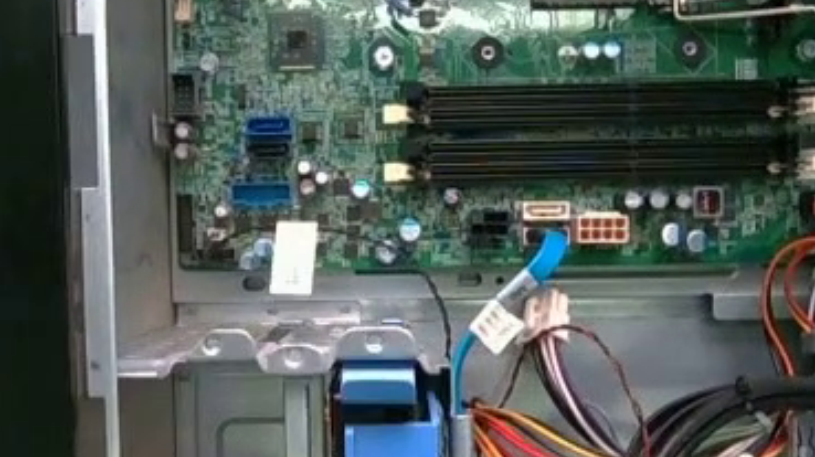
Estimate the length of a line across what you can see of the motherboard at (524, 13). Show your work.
True span ~ 23.4 cm
Edges: (171, 13), (811, 13)
Apparent span = 811 - 171 = 640 px
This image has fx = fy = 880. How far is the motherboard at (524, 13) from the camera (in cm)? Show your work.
Distance from the camera = focal length * true span / apparent span = 880 * 23.4 / 640 = 32.2 cm
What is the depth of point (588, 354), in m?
0.340
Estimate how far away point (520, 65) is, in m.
0.326
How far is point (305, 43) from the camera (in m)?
0.327
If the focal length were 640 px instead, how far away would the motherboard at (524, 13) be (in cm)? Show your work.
Distance from the camera = focal length * true span / apparent span = 640 * 23.4 / 640 = 23.4 cm
